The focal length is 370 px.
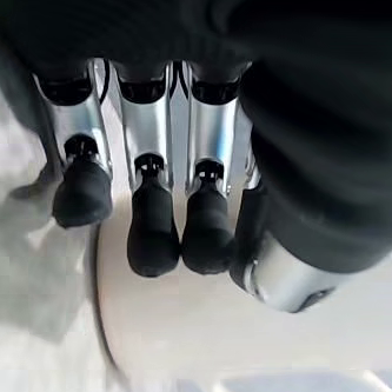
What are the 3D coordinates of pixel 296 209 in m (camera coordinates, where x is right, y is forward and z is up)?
(0.022, 0.081, -0.003)

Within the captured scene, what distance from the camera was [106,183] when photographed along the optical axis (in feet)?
0.432

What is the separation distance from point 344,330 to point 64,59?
0.495 feet

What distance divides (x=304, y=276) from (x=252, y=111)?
0.172 feet

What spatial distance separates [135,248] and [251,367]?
0.085 meters

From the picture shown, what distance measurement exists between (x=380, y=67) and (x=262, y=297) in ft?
0.298

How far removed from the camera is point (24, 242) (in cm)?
10.2

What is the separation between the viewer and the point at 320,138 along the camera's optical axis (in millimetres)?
66

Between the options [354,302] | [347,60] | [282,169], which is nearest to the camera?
[347,60]

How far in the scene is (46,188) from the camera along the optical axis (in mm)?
123

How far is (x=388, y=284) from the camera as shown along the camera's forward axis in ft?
0.511

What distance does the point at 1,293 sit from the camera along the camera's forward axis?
87 mm

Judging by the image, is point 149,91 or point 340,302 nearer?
point 149,91

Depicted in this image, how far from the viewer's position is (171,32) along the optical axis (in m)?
0.075

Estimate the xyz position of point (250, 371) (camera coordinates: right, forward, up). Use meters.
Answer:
(0.025, 0.170, -0.082)

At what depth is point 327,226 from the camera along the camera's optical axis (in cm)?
7.9

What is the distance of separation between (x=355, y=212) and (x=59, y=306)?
3.79 inches

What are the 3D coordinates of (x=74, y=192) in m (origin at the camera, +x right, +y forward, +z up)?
(-0.038, 0.115, 0.001)

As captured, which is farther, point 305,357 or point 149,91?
point 305,357

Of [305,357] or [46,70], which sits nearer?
[46,70]

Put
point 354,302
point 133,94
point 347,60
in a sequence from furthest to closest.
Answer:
point 354,302, point 133,94, point 347,60

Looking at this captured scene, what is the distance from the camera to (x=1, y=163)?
0.095 m
